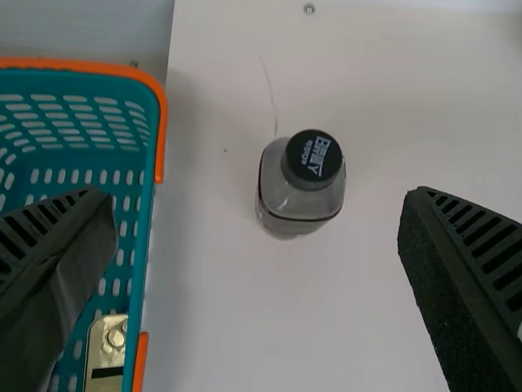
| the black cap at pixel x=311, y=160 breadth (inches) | 1.5 |
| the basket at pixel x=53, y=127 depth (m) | 0.484 |
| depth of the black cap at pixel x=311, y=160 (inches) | 10.1 |
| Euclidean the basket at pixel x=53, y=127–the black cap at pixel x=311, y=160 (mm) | 383 |
